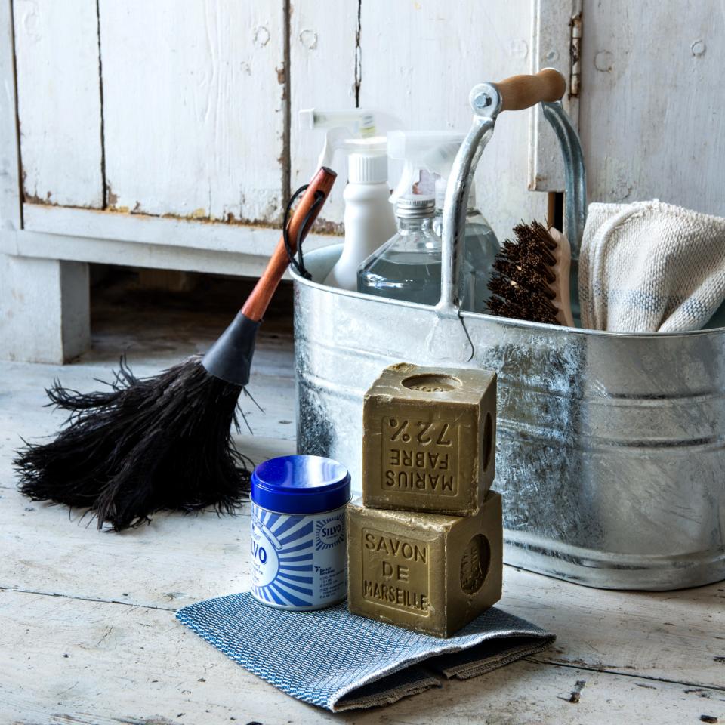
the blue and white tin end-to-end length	0.11 m
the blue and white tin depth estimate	1.20 m
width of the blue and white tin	0.07 m
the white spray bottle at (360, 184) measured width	0.06 m
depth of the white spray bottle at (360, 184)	1.40 m
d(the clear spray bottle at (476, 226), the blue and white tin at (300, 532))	0.33 m
